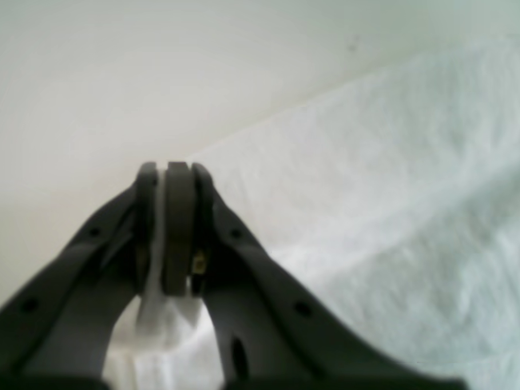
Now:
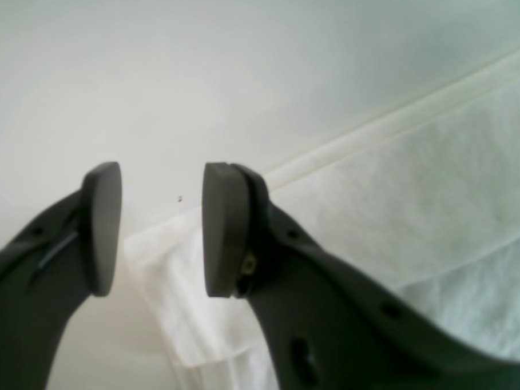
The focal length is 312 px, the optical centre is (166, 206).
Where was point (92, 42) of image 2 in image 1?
[93, 197]
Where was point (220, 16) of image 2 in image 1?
hidden
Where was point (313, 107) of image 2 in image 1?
hidden
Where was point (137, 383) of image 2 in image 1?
out of view
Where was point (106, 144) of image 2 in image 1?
hidden
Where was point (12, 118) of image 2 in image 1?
out of view
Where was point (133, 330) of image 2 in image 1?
out of view
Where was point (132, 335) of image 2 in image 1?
out of view
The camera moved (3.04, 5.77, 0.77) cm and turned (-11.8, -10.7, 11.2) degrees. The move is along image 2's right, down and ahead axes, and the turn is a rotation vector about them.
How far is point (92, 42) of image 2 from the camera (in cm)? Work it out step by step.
Same point in image 1: (93, 197)
Lens distortion: small
Without the rotation = (93, 197) rotated by (11.8, 10.7, -11.2) degrees = (145, 142)
Shift in y = 142 − 42 = 100 px
Pixels from centre = 142 − 206 = -64 px
Depth = (focal length × move down − pixels from centre × move ahead) / shift = (312 × 5.77 − (-64) × 0.77) / 100 = (1800.24 − (-49.28)) / 100 = 1849.52 / 100 = 18.5 cm
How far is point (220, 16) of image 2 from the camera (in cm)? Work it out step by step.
Same point in image 1: hidden, so can't triangulate
Depth by eye ≈ 15.7 cm
